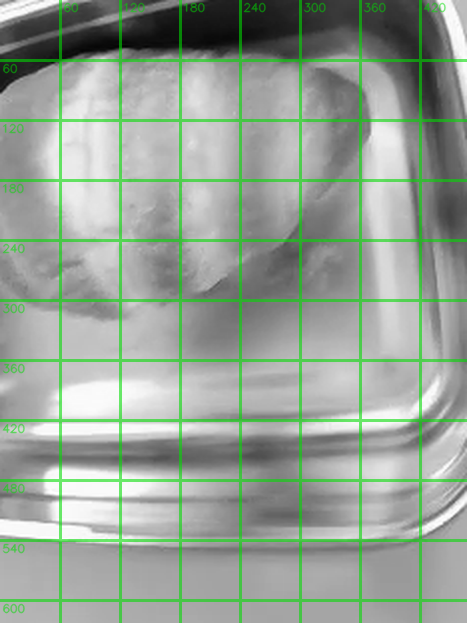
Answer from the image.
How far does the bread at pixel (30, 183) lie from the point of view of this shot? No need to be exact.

Somewhere near 16 cm.

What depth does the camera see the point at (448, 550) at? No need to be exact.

19 cm.

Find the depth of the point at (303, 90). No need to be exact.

Approximately 16 cm.

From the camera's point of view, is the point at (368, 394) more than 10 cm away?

Yep.

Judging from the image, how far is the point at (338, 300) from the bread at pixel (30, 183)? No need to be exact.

Straight line: 9 cm.

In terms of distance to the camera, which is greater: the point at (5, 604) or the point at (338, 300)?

Farther: the point at (5, 604)

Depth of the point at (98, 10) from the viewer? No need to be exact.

It's 16 cm away.

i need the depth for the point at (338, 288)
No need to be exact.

Roughly 19 cm from the viewpoint.

